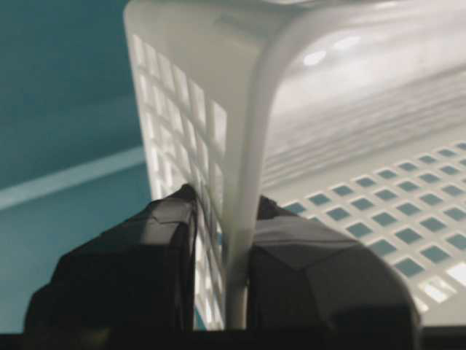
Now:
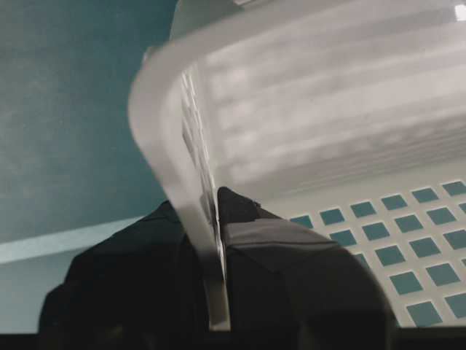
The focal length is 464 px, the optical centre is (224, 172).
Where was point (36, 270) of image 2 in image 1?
out of view
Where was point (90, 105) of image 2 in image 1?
[24, 79]
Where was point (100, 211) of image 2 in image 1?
[31, 166]
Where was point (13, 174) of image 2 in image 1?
out of view
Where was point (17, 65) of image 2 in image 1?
out of view
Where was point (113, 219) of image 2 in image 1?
[41, 172]
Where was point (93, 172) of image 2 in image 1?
[26, 133]
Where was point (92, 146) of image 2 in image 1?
[25, 112]
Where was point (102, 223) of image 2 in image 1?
[32, 177]
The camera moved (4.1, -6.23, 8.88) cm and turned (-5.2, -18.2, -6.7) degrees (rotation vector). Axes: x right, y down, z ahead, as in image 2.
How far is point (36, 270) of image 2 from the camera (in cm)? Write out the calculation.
Same point in image 1: out of view, so can't triangulate
Estimated depth ≈ 25.4 cm
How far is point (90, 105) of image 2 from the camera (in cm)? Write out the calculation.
Same point in image 1: (24, 79)
Lens distortion: small
Corrected for the turn = (24, 79) rotated by (5.2, 18.2, 6.7) degrees = (193, 30)
Parallax in x = 193 - 90 = 103 px
Pixels from centre = 193 - 224 = -31 px
Depth = (focal length × move right - pixels from centre × move ahead) / parallax = (464 × 4.1 - (-31) × 8.88) / 103 = (1902.4 - (-275.28)) / 103 = 2177.68 / 103 = 21.1 cm
